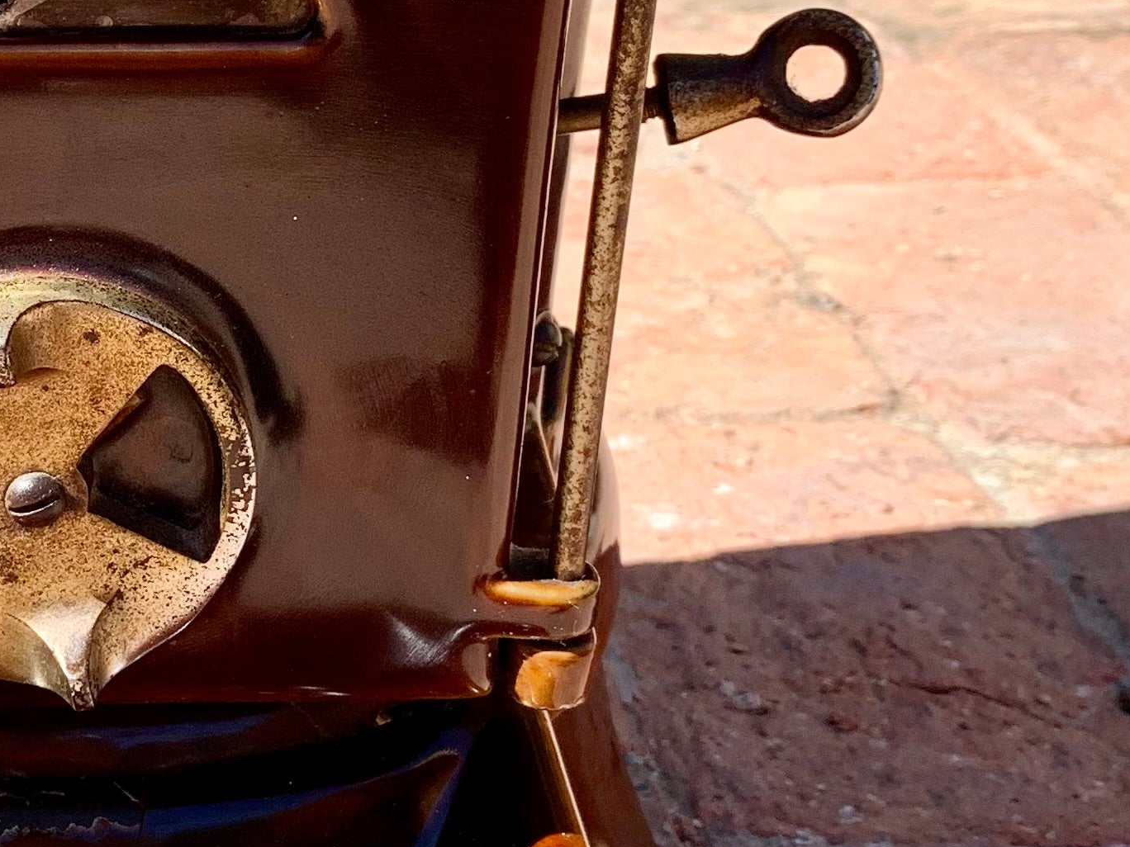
Prompt: dist the metal latch rod near (630, 54) to the surface at (736, 622)?
[1] 48 centimeters
[2] 25 centimeters
Response: 1

Prompt: dist the metal lever arm near (755, 83) to the surface at (250, 620)?
[1] 9 centimeters
[2] 18 centimeters
[3] 36 centimeters
Response: 2

Prompt: dist the surface at (963, 817) to the surface at (188, 40)?
[1] 50 centimeters
[2] 191 centimeters
[3] 98 centimeters
[4] 373 centimeters
Response: 1

Prompt: What's the camera depth reading for the metal lever arm near (755, 83)?
[1] 162 centimeters
[2] 95 centimeters
Response: 2

Prompt: How far from the camera would you say the metal latch rod near (630, 54) is?
[1] 54 centimeters
[2] 92 centimeters
Response: 2

Prompt: Quick one: depth of the surface at (188, 40)?
[1] 29 centimeters
[2] 87 centimeters
[3] 17 centimeters
[4] 51 centimeters
Response: 2

Prompt: The surface at (963, 817) closer than 89 centimeters to the lens?
[1] Yes
[2] No
Response: 2

Prompt: Which has the larger distance to the camera, the surface at (250, 620) or the surface at (736, 622)?
[1] the surface at (250, 620)
[2] the surface at (736, 622)
Response: 2

